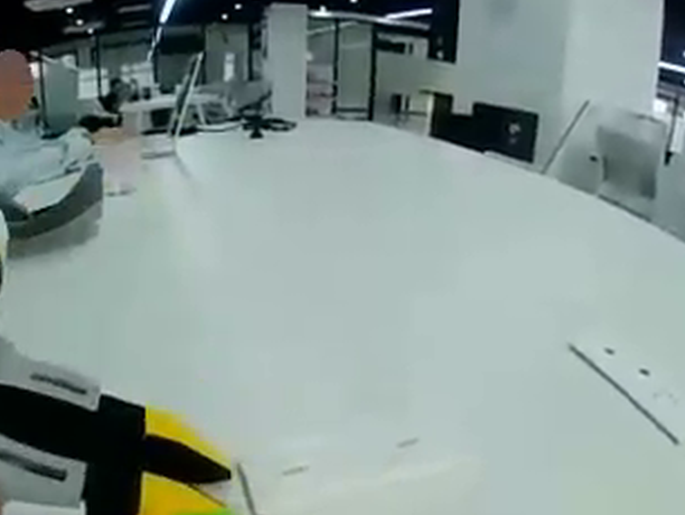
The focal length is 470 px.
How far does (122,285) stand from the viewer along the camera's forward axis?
0.40 metres

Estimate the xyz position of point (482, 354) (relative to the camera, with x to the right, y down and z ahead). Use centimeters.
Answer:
(10.2, 6.7, 32.7)

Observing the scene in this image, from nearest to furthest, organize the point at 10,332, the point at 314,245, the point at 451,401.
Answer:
the point at 451,401, the point at 10,332, the point at 314,245

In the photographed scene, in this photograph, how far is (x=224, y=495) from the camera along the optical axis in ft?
0.64

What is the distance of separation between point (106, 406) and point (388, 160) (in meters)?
0.95

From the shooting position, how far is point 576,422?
0.860ft

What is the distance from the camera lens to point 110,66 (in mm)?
6485

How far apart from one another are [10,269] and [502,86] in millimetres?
2950

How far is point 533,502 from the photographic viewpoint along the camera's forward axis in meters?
0.20

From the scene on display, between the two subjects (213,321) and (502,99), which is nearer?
(213,321)

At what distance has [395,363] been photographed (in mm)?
308

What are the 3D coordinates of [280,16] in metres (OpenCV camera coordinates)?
(-0.862, -3.848, 6.721)

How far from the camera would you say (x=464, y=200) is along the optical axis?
0.77 m

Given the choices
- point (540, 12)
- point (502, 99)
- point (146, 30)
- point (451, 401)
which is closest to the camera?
point (451, 401)

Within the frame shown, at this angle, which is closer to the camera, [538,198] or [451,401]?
[451,401]

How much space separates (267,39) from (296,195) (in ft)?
23.25

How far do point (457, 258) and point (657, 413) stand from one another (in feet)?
0.89

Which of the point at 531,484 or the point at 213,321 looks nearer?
the point at 531,484

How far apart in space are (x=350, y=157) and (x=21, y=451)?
987 mm

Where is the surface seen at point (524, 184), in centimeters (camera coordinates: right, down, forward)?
(40.4, -18.0, 100.6)

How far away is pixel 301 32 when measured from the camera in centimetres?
694.8

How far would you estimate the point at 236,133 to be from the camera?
4.764ft

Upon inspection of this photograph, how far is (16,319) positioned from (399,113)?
9255 mm
